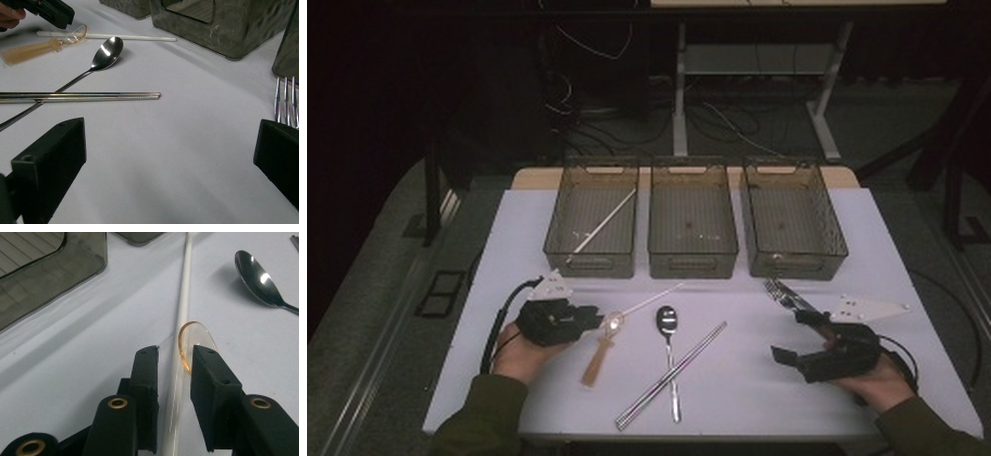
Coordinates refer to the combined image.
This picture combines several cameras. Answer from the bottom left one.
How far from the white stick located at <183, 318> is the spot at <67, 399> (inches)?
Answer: Around 3.4 in, point to point.
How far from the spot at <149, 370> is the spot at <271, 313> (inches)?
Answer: Around 5.1 in, point to point.
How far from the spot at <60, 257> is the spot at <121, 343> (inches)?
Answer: Around 2.4 in, point to point.
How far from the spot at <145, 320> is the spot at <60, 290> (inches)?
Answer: Around 2.3 in, point to point.
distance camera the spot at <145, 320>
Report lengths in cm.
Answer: That's 15.5 cm.
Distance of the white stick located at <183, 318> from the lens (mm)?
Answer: The depth is 159 mm.
